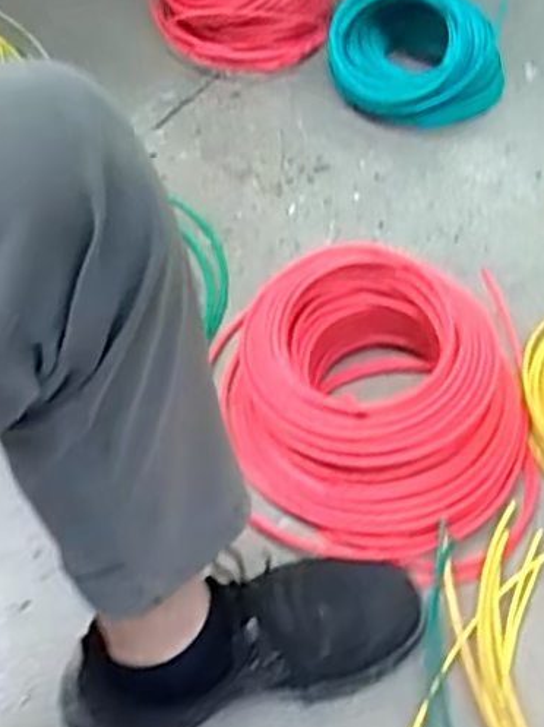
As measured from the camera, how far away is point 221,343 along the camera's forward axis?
2.899 ft

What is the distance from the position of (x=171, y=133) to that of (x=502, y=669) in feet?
2.265

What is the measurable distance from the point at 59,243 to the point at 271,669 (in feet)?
1.336

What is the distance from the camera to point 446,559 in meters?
0.749

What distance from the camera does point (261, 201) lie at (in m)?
0.993

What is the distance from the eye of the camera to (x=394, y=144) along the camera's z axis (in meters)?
1.048

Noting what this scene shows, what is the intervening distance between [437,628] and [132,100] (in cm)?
71.6

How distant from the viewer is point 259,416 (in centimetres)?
80.1

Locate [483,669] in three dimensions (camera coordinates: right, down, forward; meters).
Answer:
(0.170, 0.245, 0.720)

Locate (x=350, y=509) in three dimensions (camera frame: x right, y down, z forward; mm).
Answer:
(67, 124, 758)

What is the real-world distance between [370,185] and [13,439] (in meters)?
0.670

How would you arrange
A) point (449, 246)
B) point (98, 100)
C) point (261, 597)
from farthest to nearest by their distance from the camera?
point (449, 246) → point (261, 597) → point (98, 100)

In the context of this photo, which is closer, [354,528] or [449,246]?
[354,528]

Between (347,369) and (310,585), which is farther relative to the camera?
(347,369)

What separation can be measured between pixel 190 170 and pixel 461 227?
1.052 feet

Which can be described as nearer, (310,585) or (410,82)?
(310,585)

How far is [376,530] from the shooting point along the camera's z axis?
0.759 meters

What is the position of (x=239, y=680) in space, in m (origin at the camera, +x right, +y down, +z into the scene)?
(-0.022, 0.223, 0.642)

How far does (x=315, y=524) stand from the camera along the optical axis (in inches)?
30.20

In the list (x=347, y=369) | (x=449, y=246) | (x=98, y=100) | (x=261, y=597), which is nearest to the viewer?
(x=98, y=100)

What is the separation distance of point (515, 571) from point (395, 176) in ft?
1.578

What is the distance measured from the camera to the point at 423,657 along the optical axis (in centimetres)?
71.2

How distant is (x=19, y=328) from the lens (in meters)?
0.358
